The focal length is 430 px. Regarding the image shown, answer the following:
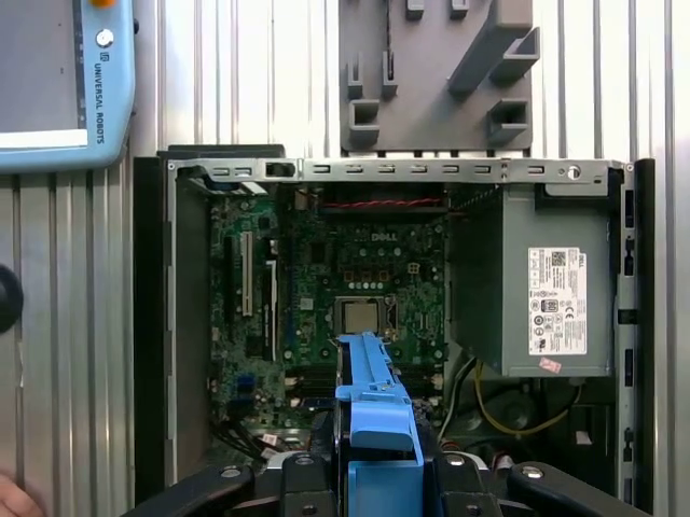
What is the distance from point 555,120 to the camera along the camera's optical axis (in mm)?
463

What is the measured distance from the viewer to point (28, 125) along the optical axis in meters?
0.429

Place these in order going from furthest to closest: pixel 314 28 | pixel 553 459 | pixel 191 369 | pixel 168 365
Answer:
pixel 314 28
pixel 553 459
pixel 191 369
pixel 168 365

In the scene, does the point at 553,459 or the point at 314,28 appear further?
the point at 314,28

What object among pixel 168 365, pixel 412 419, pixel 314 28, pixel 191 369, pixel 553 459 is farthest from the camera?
pixel 314 28

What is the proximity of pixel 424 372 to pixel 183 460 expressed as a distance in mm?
241

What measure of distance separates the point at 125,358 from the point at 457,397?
1.178 ft

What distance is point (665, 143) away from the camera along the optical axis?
0.464 metres

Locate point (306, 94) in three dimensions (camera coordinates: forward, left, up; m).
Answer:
(0.459, 0.041, 0.183)

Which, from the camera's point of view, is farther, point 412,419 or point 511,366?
point 511,366

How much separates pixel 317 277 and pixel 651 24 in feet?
1.509

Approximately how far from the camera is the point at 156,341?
11.35 inches

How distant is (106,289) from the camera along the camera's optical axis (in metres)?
0.459

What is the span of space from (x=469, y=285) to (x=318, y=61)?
0.940 feet

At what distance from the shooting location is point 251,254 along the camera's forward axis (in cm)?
43.2

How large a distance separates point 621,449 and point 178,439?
31.5cm

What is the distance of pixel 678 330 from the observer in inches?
18.26

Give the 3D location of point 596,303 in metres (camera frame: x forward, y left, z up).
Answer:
(0.305, -0.182, -0.029)

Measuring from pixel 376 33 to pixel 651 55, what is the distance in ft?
0.998

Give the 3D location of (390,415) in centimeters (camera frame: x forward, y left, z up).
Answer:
(12.2, -1.3, -4.3)

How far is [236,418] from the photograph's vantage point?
413 millimetres

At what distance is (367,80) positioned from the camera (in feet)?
1.483
